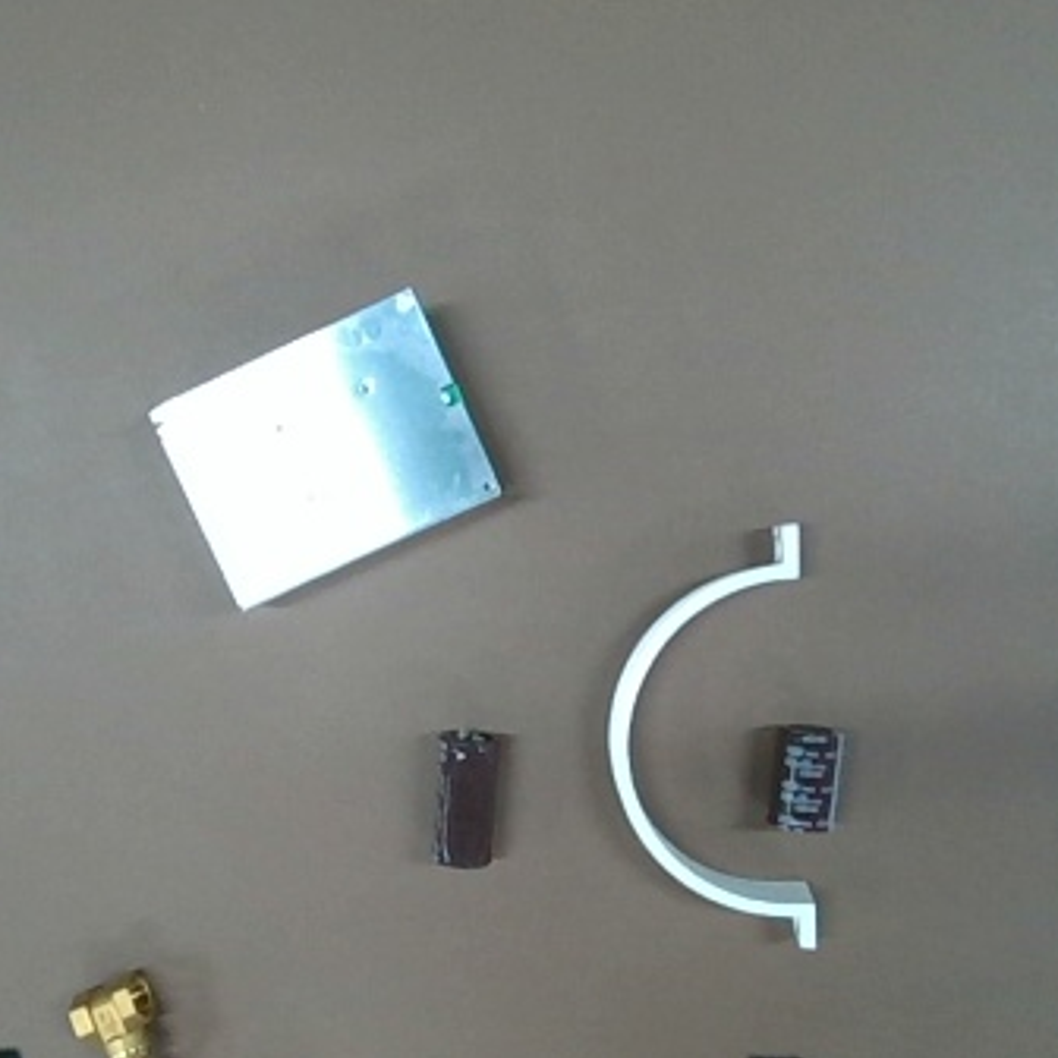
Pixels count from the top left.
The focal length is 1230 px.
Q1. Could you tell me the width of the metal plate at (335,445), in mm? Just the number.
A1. 128

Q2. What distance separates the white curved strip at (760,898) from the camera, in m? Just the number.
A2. 0.576

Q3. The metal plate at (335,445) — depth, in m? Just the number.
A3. 0.543

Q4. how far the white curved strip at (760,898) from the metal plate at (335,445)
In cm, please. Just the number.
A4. 28.9

